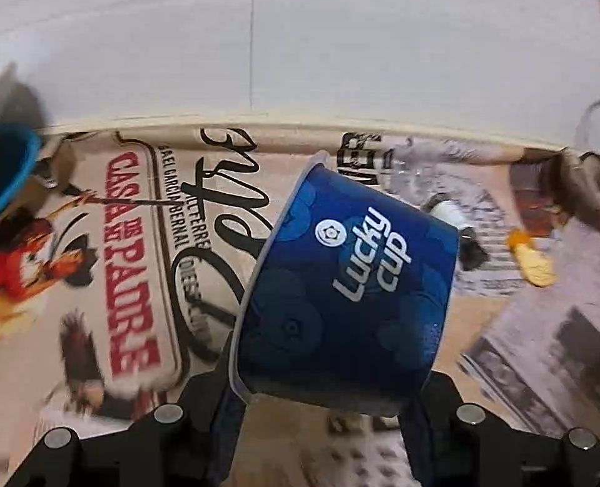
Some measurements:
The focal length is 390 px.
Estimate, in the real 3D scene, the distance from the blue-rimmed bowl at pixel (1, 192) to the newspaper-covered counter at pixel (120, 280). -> Approx. 0.15 m
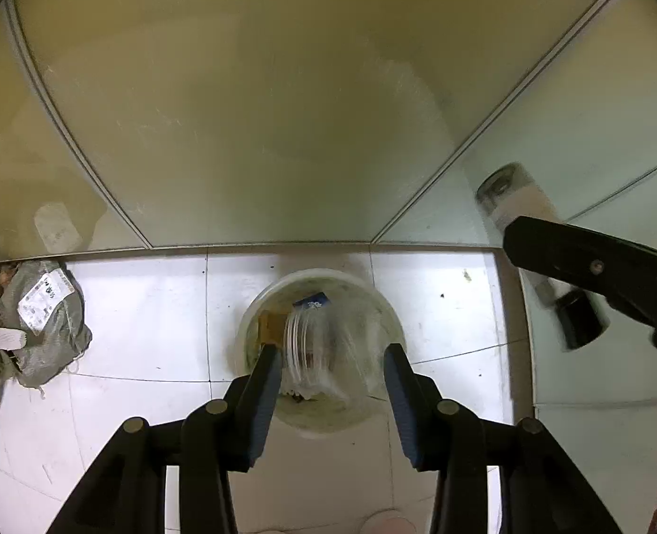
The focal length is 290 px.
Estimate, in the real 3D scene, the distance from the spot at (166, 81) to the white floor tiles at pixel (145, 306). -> Approx. 0.37 m
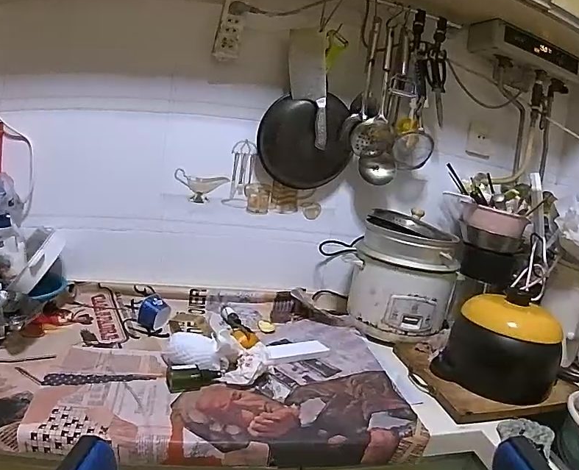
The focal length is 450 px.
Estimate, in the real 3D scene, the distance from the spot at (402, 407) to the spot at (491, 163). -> Approx. 0.79 m
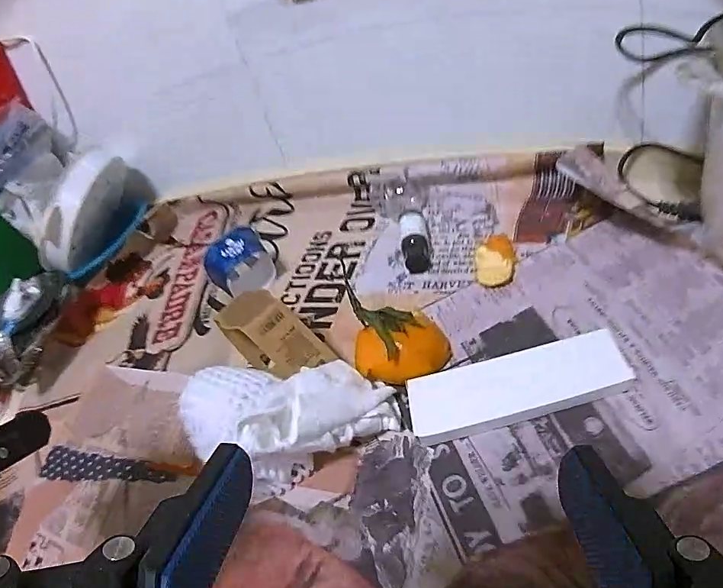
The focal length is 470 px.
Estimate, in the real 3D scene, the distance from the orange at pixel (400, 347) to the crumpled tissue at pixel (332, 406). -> Approx. 0.07 m
